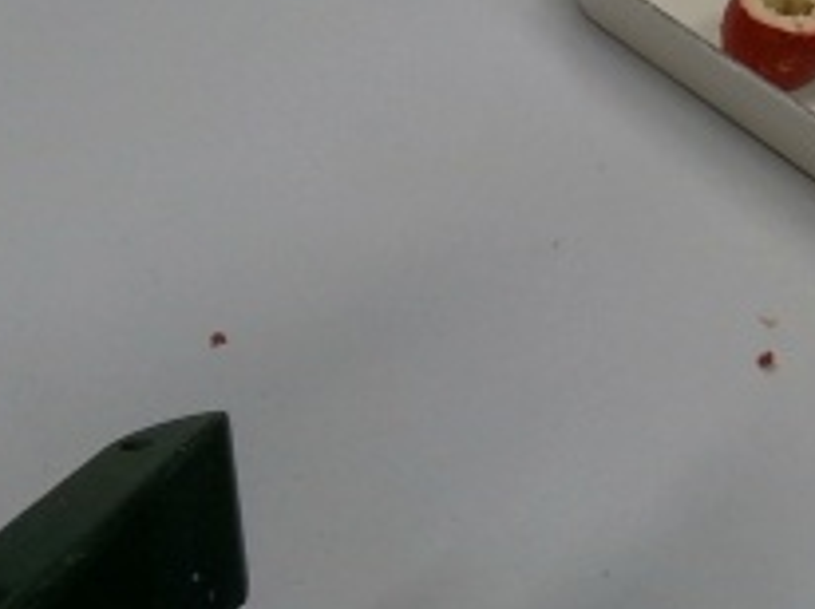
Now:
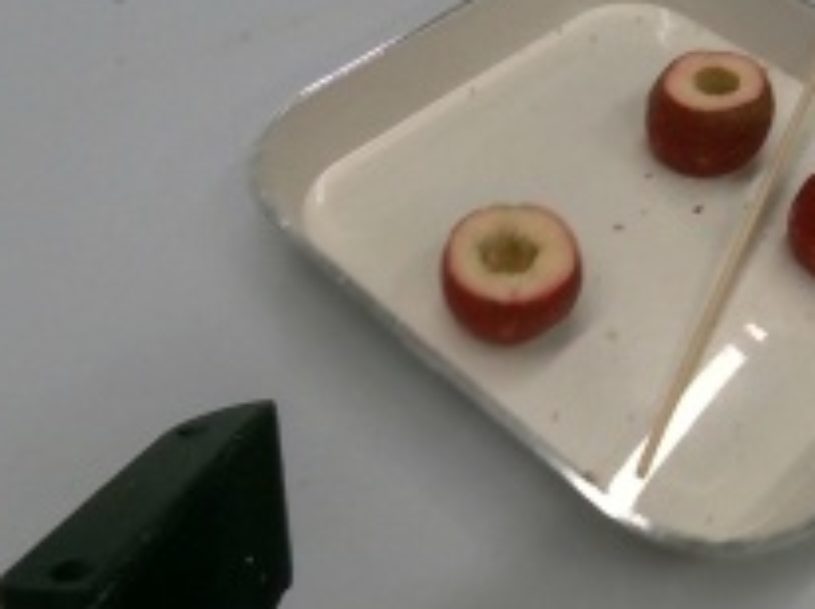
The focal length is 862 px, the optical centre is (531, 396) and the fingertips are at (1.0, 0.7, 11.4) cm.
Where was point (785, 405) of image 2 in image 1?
out of view
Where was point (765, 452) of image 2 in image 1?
out of view
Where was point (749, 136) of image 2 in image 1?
out of view
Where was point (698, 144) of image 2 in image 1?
out of view
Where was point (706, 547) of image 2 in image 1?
out of view
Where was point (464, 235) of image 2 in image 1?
out of view
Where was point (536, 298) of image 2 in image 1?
out of view
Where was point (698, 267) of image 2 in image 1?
out of view
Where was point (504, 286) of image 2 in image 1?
[790, 22]
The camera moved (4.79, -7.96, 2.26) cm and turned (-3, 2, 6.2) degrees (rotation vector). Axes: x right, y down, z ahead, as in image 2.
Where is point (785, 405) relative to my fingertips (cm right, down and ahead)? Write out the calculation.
Same point in image 1: out of view, so can't triangulate
Depth by eye ≈ 18.0 cm
Right of the camera = (x - centre x) · depth / focal length = (785 - 531) · 18.0 / 862 = 5.3 cm
Down from the camera = (y - centre y) · depth / focal length = (405 - 396) · 18.0 / 862 = 0.2 cm
From the fingertips = (right, down, depth) - fingertips = (5.3, 0.2, 18.0) - (1.0, 0.7, 11.4) = (4.3, -0.5, 6.6) cm
Between the fingers? no
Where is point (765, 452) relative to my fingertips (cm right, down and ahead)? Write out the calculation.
Same point in image 1: out of view, so can't triangulate
Depth by eye ≈ 17.3 cm
Right of the camera = (x - centre x) · depth / focal length = (765 - 531) · 17.3 / 862 = 4.7 cm
Down from the camera = (y - centre y) · depth / focal length = (452 - 396) · 17.3 / 862 = 1.1 cm
From the fingertips = (right, down, depth) - fingertips = (4.7, 1.1, 17.3) - (1.0, 0.7, 11.4) = (3.7, 0.4, 5.9) cm
Between the fingers? no
